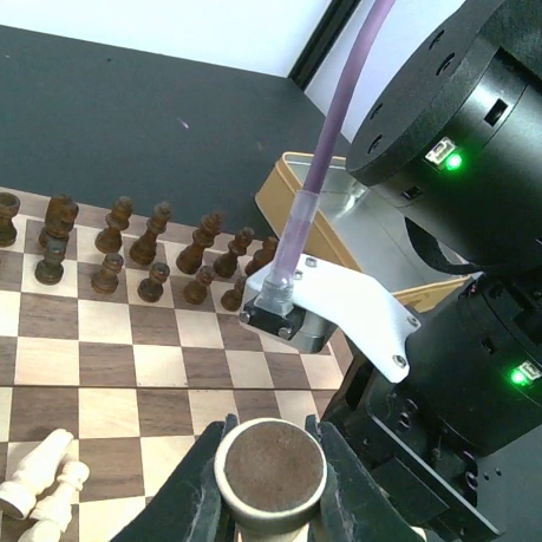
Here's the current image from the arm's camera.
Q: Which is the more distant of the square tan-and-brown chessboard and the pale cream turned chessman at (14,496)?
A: the square tan-and-brown chessboard
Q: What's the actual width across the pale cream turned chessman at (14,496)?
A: 1.7 centimeters
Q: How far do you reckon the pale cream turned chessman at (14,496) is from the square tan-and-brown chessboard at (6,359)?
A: 7.3 centimeters
